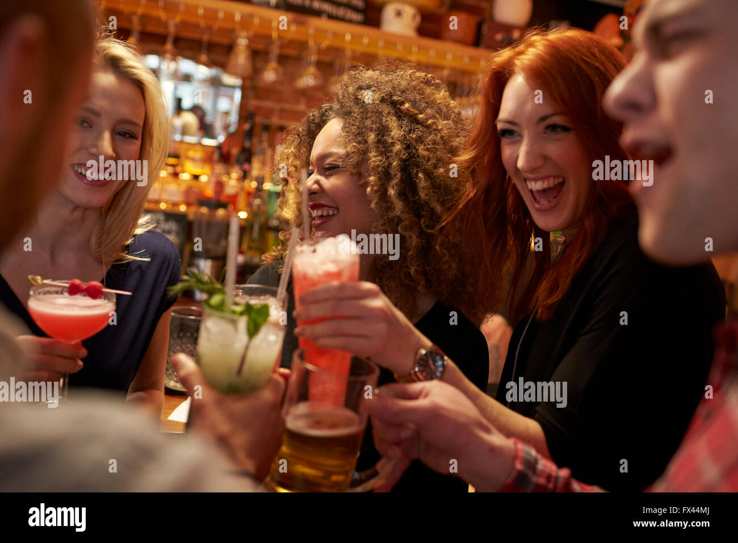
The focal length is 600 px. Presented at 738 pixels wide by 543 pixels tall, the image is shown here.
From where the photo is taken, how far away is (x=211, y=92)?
13.9 ft

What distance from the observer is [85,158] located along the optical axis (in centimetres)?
181

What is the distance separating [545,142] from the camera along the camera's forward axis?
1467mm

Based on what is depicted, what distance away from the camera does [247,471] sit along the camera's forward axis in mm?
896

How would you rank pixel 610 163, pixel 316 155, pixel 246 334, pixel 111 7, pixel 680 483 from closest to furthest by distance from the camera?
pixel 680 483 < pixel 246 334 < pixel 610 163 < pixel 316 155 < pixel 111 7

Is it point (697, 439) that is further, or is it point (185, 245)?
point (185, 245)

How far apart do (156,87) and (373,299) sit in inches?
51.3

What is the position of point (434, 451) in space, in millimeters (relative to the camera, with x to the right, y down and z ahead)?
(114, 316, 1050)

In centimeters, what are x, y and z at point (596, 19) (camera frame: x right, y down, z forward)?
(174, -192, 457)

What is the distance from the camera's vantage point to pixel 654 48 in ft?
2.27

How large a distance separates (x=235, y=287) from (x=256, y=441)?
42cm

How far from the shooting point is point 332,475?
905 mm

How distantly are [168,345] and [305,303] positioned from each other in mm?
1131

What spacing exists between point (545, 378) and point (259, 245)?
107 inches

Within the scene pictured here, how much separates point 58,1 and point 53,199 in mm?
1512

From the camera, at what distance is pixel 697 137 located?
620 millimetres

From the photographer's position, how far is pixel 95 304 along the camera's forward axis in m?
1.50

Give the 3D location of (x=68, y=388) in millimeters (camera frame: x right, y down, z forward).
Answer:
(-906, 352, 1807)

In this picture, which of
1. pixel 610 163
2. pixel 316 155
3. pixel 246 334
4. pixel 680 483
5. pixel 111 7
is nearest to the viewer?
pixel 680 483

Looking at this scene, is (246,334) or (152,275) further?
(152,275)

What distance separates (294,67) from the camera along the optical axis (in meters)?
4.43

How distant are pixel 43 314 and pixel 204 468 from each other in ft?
3.68

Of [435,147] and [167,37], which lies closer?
[435,147]
